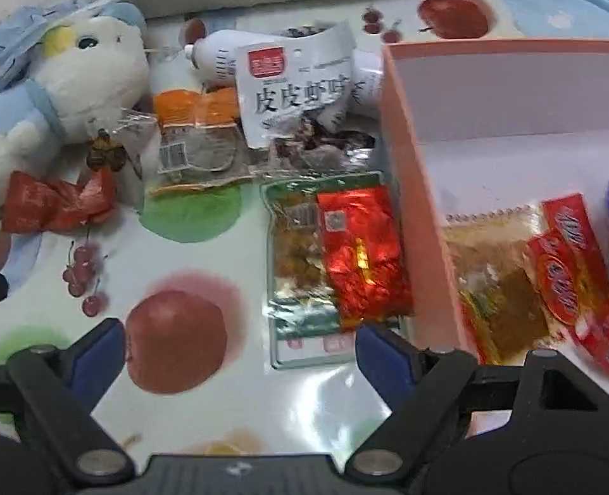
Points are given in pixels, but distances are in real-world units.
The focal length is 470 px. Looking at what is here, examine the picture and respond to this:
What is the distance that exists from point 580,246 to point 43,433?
39.6cm

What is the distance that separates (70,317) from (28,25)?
0.951 feet

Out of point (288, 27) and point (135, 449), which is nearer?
point (135, 449)

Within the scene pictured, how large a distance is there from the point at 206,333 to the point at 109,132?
182mm

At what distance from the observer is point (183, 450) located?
1.004ft

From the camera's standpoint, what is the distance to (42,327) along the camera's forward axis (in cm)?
35.4

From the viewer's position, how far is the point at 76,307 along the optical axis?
363 millimetres

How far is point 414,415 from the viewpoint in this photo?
73mm

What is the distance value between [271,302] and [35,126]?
256 mm

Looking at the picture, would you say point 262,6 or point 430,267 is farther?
point 262,6

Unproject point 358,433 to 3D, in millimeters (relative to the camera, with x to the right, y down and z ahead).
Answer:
(40, 129, 308)

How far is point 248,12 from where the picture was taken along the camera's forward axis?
1.650 feet

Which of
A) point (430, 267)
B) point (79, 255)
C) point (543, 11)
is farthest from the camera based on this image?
point (543, 11)

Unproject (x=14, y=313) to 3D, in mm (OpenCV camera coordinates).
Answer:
(-256, 63, 360)

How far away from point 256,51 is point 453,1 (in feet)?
0.889

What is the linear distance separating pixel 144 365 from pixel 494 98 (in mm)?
356

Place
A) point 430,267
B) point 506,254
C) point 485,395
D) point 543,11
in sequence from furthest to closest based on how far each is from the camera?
point 543,11, point 506,254, point 430,267, point 485,395

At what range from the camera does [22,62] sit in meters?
0.365

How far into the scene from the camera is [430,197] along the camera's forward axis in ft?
0.819

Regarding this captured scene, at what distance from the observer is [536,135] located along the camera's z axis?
40.6 centimetres

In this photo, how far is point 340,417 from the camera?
0.314m

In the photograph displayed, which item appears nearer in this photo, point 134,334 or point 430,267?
point 430,267

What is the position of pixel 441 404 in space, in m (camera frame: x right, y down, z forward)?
(0.024, 0.027, 0.076)
